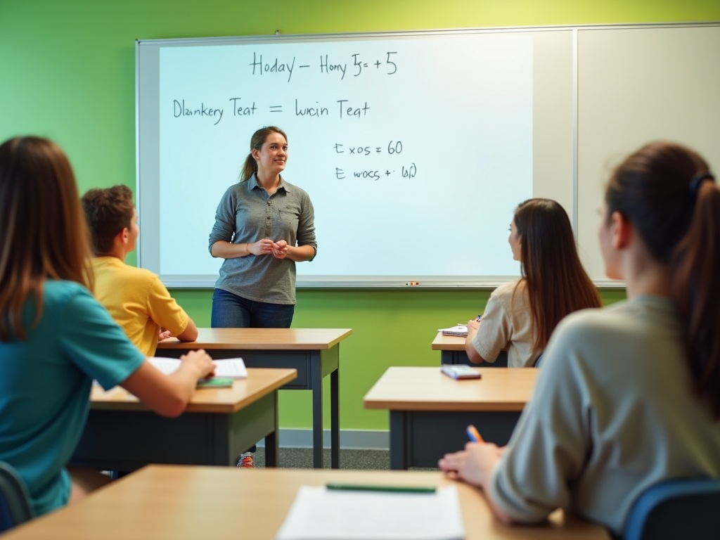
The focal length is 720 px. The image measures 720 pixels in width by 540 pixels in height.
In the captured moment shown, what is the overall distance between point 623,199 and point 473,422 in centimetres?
90

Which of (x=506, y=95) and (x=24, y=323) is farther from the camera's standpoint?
(x=506, y=95)

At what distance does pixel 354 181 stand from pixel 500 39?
1169 mm

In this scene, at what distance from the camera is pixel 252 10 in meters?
4.38

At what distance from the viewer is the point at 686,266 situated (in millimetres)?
978

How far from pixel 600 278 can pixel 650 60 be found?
1.25 m

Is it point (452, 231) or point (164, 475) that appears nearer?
point (164, 475)

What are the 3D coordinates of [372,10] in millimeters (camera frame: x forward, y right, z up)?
(4258, 73, 1542)

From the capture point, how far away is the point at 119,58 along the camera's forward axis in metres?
4.51

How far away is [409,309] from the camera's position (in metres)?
4.28

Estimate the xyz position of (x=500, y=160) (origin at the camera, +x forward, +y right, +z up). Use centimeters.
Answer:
(415, 82, 63)

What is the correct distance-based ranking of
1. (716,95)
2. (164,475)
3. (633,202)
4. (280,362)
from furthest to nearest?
1. (716,95)
2. (280,362)
3. (164,475)
4. (633,202)

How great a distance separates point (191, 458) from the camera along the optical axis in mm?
1812

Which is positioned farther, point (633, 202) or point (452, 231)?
point (452, 231)

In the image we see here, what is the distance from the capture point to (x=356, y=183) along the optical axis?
4266 millimetres

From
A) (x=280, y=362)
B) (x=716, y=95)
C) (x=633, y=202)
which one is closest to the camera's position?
(x=633, y=202)

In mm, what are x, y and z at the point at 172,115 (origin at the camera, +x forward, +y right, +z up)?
(4422, -1158, 954)

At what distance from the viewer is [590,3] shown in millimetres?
4090

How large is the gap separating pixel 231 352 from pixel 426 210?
1754 millimetres

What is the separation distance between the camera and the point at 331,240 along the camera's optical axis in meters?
4.30

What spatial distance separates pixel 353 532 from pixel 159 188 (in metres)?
3.83

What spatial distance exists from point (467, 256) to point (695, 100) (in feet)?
5.06

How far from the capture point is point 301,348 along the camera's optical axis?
2809mm
